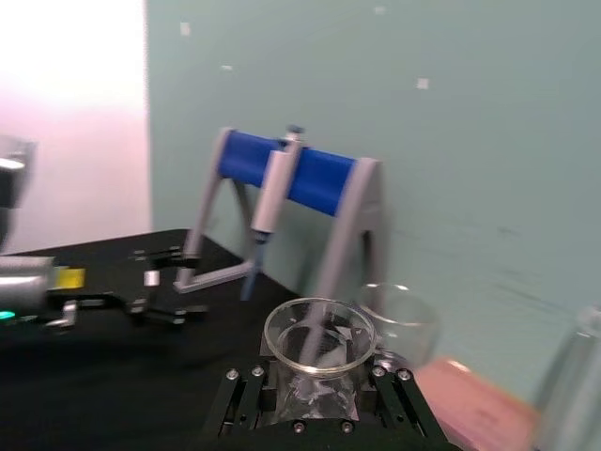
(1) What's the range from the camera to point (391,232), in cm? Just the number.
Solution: 49.7
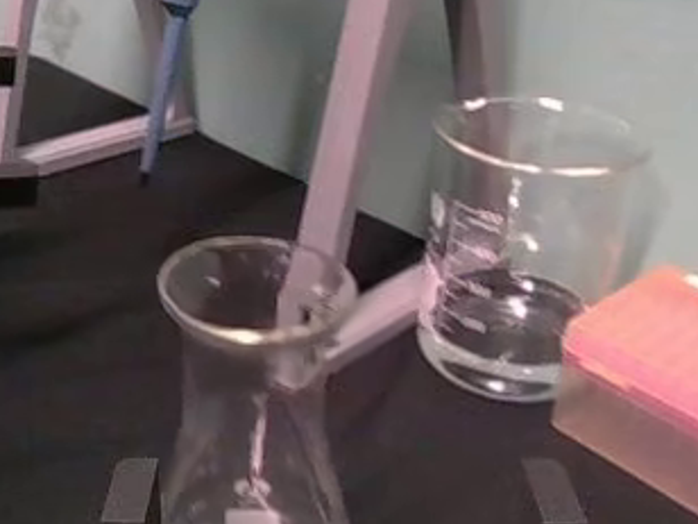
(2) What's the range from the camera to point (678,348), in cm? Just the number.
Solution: 37.3
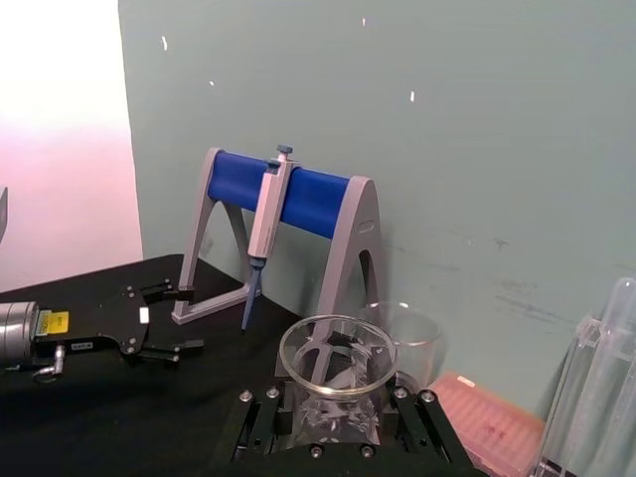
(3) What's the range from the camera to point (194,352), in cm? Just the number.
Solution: 40.3
